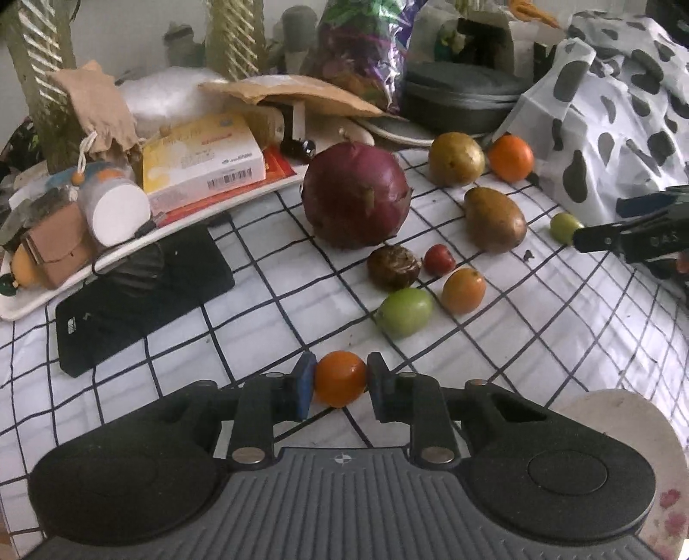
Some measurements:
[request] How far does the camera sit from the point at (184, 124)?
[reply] ~272 mm.
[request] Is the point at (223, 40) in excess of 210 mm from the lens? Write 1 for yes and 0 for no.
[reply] 1
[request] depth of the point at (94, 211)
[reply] ~179 mm.
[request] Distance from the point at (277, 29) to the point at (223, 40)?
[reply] ~434 mm.
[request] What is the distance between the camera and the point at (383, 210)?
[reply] ~189 mm.
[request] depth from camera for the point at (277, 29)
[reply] ~559 mm.
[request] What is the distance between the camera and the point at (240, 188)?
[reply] ~259 mm.
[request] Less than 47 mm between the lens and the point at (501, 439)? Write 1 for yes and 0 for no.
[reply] 0
